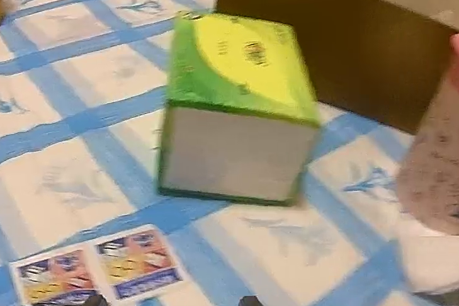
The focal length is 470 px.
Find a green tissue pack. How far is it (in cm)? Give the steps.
Location: (238, 107)
Opposite edges: (165, 100), (320, 119)
Apparent size = √((320 - 165)² + (119 - 100)²) = 156 px
Actual size ≈ 9.6 cm
Depth = focal length × actual size / apparent size = 470 × 9.6 / 156 = 28.9 cm
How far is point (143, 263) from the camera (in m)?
0.28
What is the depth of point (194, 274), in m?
0.28
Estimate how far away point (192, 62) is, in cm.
30.0
